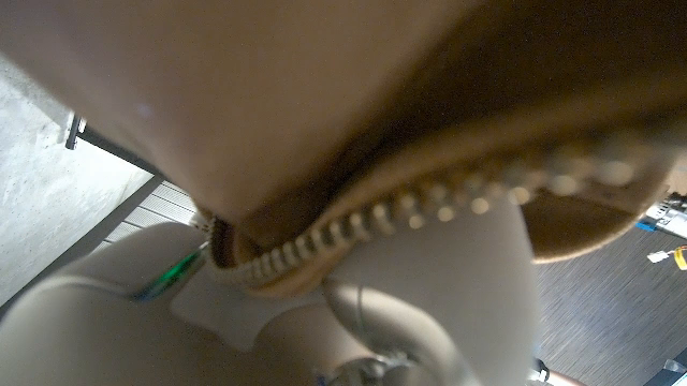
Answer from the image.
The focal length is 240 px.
the spot at pixel (x=599, y=284) depth estimate	1.83 meters.
distance camera to the spot at pixel (x=56, y=186)	0.91 meters.
depth of the spot at pixel (x=599, y=283)	1.83 meters.
